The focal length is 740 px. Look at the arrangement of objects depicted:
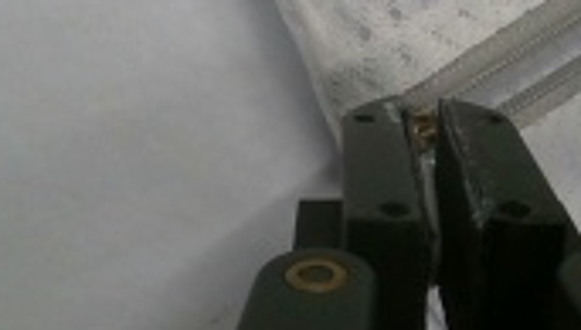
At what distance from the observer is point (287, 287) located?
7.0 cm

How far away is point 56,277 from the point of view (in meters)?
0.11

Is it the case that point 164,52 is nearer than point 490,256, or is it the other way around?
point 490,256

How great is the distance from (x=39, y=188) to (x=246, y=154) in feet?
0.10

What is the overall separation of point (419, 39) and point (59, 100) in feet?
0.20

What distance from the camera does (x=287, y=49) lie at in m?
0.12

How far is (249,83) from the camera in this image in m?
0.12

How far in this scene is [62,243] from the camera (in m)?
0.11

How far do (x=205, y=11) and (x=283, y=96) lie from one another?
0.02m

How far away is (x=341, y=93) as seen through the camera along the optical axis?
0.12 meters

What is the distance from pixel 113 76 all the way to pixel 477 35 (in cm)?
6.8

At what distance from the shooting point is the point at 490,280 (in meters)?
0.08

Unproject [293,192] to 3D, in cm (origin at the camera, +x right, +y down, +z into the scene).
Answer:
(0.1, 0.4, 12.3)

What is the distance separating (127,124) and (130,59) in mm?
10

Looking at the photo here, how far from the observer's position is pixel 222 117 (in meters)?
0.12

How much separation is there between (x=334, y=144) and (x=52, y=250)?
0.05 metres

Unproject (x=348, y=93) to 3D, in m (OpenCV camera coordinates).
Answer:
(0.009, -0.011, 0.117)

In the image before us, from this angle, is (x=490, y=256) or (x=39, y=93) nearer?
(x=490, y=256)

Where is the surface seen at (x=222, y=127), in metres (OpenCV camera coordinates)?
(-0.011, -0.006, 0.119)

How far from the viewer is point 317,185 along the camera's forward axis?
0.12 metres
